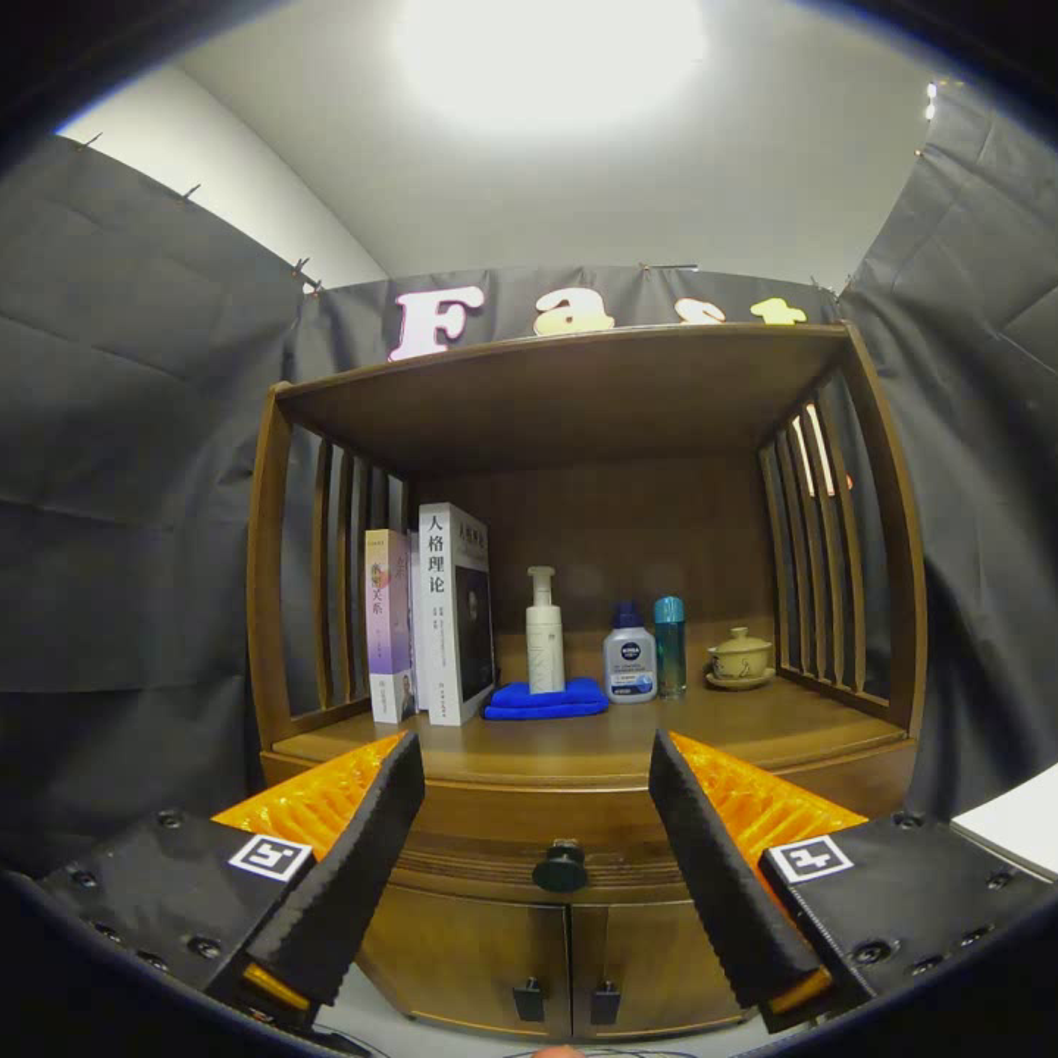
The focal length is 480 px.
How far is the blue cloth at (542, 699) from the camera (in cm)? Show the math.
Real size ≈ 12.4 cm
Edges: (489, 704), (603, 694)
Apparent size = √((603 − 489)² + (704 − 694)²) = 114 px
Depth = focal length × real size ÷ apparent size = 480 × 12.4 ÷ 114 = 52.2 cm
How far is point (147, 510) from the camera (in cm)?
70.3
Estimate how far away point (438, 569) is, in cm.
48.6
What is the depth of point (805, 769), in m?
0.274
